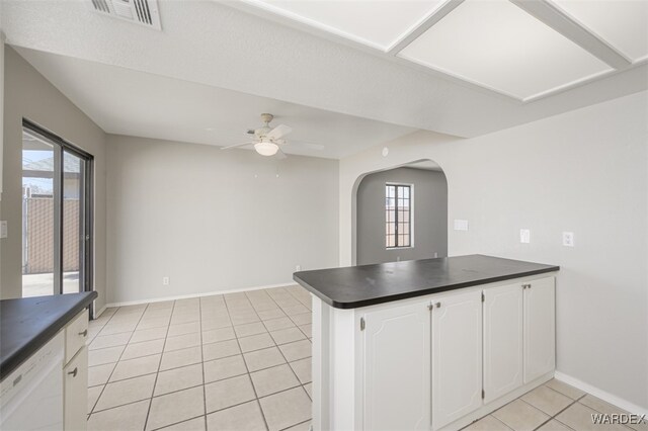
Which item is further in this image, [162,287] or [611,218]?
[162,287]

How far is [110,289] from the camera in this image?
3867mm

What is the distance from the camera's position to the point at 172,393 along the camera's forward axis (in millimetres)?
2035

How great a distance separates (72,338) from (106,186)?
11.2 feet

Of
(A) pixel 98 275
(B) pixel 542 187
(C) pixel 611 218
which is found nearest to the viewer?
(C) pixel 611 218

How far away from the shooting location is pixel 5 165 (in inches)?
69.3

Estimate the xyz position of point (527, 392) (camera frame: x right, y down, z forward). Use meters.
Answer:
(1.58, 1.37, 2.05)

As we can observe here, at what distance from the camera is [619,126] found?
76.5 inches

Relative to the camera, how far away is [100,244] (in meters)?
3.62

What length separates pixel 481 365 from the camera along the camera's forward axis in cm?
176

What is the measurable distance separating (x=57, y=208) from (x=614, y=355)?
16.3 feet

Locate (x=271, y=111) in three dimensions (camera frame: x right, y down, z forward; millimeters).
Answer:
(-578, -1150, 2922)

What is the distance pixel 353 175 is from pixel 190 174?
2871 millimetres

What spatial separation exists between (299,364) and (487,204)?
8.20ft

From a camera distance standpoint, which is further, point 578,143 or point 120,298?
point 120,298

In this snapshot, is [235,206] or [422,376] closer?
[422,376]

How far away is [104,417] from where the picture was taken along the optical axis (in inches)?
70.3

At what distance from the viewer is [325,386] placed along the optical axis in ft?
4.88

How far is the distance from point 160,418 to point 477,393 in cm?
213

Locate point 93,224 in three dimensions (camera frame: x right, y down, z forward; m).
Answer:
(-2.98, 0.11, 3.41)

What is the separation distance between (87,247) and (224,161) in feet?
7.19

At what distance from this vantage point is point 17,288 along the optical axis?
1.87 m

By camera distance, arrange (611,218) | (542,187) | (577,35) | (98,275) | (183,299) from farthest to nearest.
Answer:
1. (183,299)
2. (98,275)
3. (542,187)
4. (611,218)
5. (577,35)
